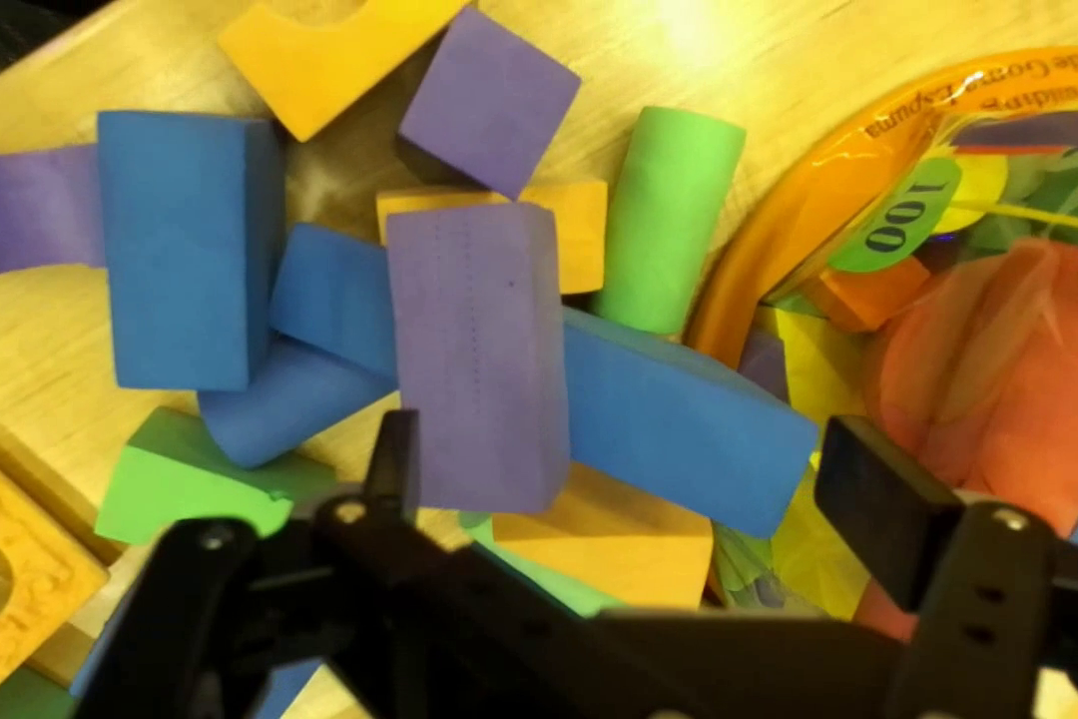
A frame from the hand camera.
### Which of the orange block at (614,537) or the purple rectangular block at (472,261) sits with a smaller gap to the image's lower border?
the orange block

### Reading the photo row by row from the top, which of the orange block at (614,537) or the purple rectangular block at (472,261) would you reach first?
the purple rectangular block

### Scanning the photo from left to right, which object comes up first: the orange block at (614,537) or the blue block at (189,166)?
the blue block

